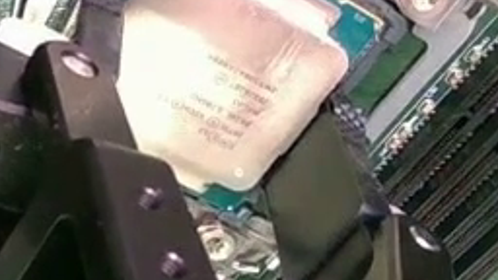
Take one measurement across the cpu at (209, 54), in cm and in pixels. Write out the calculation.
Physical size ≈ 4.1 cm
Endpoints: (126, 2), (310, 118)
Apparent size = √((310 - 126)² + (118 - 2)²) = 218 px
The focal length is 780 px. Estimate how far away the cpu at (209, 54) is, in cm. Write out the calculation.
Distance = focal length · physical size / apparent size = 780 · 4.1 / 218 = 14.7 cm
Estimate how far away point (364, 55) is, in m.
0.147
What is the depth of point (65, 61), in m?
0.108
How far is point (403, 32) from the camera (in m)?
0.146
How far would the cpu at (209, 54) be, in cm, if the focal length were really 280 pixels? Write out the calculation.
Distance = focal length · physical size / apparent size = 280 · 4.1 / 218 = 5.3 cm
